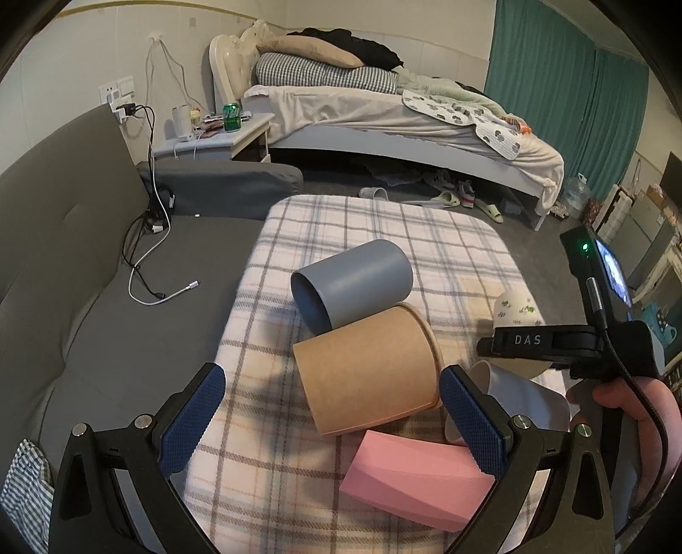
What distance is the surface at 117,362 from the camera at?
39.6 cm
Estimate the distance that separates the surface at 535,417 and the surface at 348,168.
175.9 cm
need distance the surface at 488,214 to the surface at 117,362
189.4 cm
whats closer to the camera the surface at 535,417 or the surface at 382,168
the surface at 535,417
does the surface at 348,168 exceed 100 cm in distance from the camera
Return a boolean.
true
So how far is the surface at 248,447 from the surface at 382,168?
174.7 cm
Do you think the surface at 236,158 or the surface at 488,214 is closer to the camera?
the surface at 236,158
